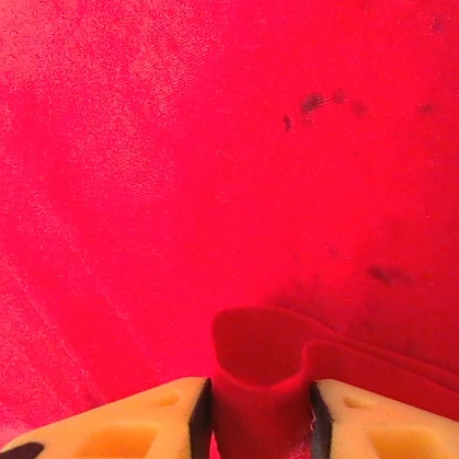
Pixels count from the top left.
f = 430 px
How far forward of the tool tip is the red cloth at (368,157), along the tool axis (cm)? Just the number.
1.2
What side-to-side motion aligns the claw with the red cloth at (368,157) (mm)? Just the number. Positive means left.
-20
